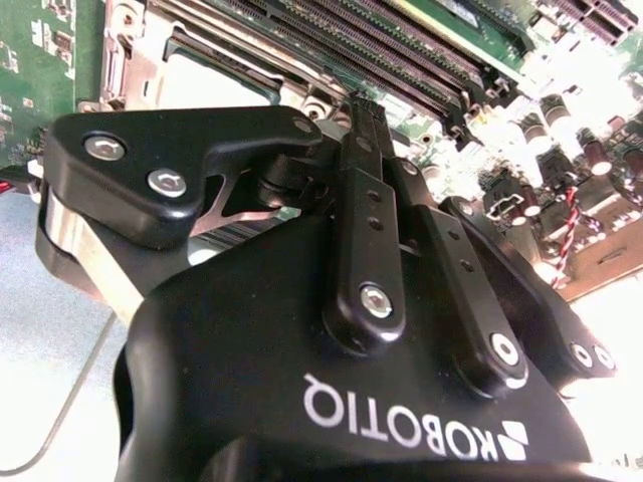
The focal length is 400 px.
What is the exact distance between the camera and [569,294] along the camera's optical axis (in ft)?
0.558

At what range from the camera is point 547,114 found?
0.468 ft

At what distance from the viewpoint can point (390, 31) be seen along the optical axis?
128 mm

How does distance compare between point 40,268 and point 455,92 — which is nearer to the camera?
point 455,92

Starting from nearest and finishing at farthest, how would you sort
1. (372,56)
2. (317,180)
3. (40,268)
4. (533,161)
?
1. (317,180)
2. (372,56)
3. (533,161)
4. (40,268)

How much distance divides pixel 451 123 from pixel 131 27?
113mm

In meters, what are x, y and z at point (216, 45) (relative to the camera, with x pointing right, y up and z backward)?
(-0.035, 0.066, -0.134)

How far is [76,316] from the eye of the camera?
182 millimetres

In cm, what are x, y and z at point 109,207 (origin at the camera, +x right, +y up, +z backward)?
(-3.6, 0.6, -6.7)

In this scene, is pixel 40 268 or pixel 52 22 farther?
pixel 40 268

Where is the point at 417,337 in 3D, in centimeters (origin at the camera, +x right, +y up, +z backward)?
(1.7, -1.7, -6.9)

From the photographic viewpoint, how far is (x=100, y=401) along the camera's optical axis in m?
0.169

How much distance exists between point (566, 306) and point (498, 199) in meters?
0.081

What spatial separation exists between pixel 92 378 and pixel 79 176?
141 millimetres

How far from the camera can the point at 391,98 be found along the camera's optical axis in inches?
5.79

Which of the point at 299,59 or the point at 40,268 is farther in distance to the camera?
the point at 40,268

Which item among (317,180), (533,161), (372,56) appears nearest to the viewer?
(317,180)

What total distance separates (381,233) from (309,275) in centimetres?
1.8

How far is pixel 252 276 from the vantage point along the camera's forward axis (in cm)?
6.5

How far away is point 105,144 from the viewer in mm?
71

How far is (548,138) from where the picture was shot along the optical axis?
0.143 meters

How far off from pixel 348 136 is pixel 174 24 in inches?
2.84

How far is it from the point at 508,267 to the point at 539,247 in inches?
3.52
